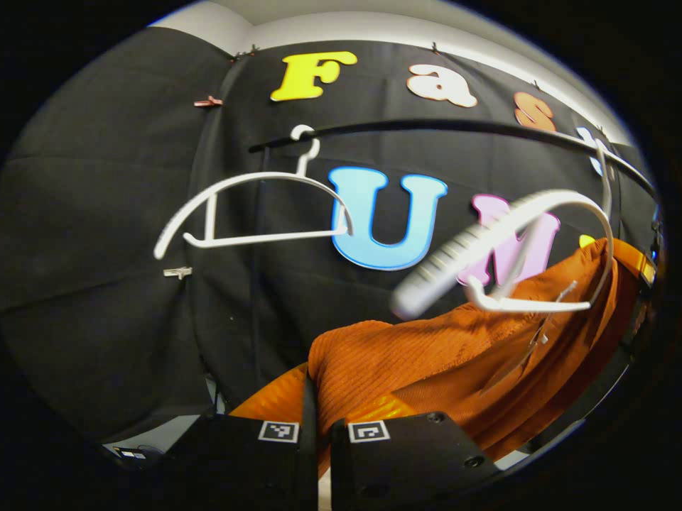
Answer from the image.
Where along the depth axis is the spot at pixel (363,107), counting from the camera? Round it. roughly 57 cm
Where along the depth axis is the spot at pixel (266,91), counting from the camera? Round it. roughly 59 cm
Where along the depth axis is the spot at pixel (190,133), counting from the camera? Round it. roughly 57 cm
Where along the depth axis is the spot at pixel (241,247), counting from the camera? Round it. roughly 71 cm
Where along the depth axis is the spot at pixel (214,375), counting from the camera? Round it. roughly 75 cm
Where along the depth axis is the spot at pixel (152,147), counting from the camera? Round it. roughly 44 cm
